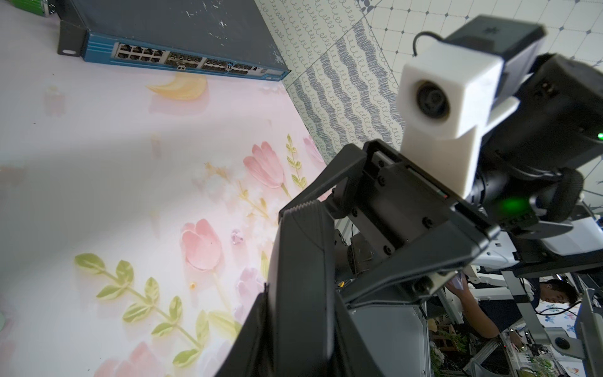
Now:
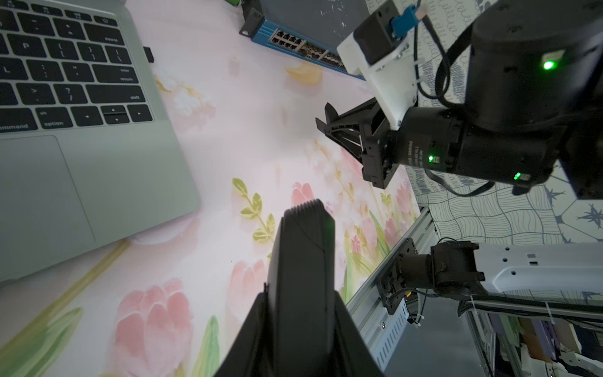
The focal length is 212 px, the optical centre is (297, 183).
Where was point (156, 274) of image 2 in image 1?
out of view
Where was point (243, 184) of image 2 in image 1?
[96, 258]
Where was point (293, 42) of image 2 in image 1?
[152, 55]
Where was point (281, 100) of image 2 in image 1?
[147, 129]
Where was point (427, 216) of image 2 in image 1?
hidden
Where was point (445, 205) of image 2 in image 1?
hidden
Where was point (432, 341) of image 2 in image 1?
[370, 318]
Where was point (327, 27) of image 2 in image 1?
[199, 30]
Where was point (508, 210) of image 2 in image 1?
hidden
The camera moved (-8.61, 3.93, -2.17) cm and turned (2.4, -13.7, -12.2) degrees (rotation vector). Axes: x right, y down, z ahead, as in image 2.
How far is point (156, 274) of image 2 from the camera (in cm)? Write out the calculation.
Same point in image 1: out of view, so can't triangulate
Depth ≈ 19.2 cm
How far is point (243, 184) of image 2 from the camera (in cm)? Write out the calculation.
Same point in image 1: (96, 258)
Lens distortion: small
Corrected for the turn = (96, 258) rotated by (-2.4, 13.7, 12.2) degrees = (164, 222)
Disparity in x = 164 − 243 = -79 px
Pixels from centre = 164 − 297 = -133 px
Depth = (focal length × move right − pixels from centre × move ahead) ÷ disparity = (212 × (-8.61) − (-133) × (-2.17)) ÷ (-79) = (-1825.32 − 288.61) ÷ (-79) = -2113.93 ÷ (-79) = 26.8 cm
